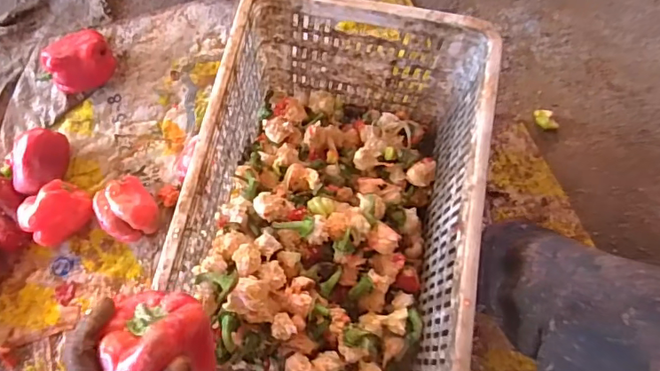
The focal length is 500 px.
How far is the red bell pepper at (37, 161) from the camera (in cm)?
87.8
